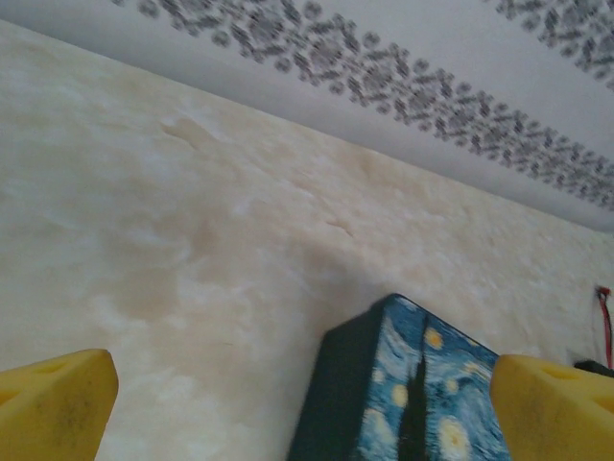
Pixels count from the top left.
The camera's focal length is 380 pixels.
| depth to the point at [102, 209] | 248 millimetres |
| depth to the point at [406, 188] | 425 millimetres |
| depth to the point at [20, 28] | 283 millimetres |
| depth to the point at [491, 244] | 457 millimetres |
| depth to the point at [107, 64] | 306 millimetres |
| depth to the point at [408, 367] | 212 millimetres |
